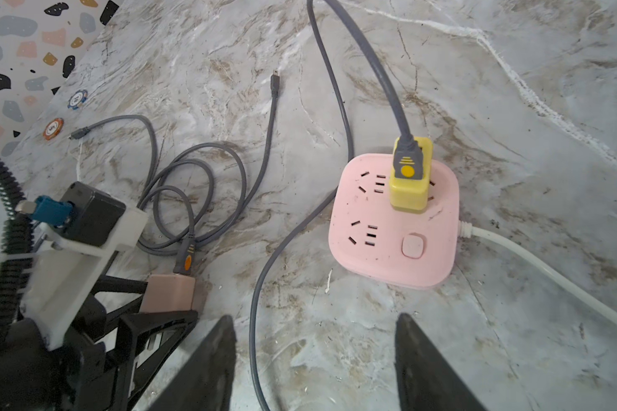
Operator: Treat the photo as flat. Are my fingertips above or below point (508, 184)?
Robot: below
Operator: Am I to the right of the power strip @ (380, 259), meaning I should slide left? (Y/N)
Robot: N
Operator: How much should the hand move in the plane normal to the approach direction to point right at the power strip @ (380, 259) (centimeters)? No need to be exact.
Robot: right: 5 cm and down: 6 cm
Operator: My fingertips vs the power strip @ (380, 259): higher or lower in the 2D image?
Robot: lower
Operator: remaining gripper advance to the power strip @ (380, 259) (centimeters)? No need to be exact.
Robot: 10 cm
